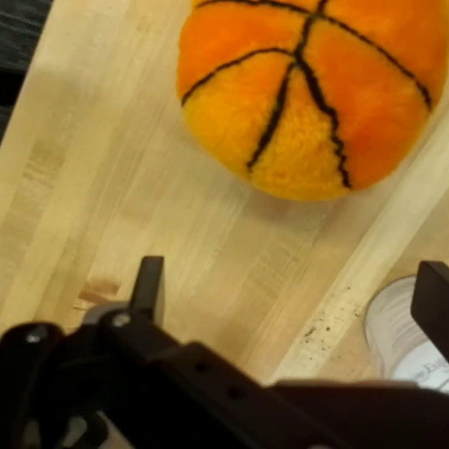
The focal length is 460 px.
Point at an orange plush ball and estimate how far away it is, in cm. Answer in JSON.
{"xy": [310, 75], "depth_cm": 19.2}
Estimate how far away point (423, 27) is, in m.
0.190
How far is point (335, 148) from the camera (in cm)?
20.9
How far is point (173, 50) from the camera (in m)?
0.305
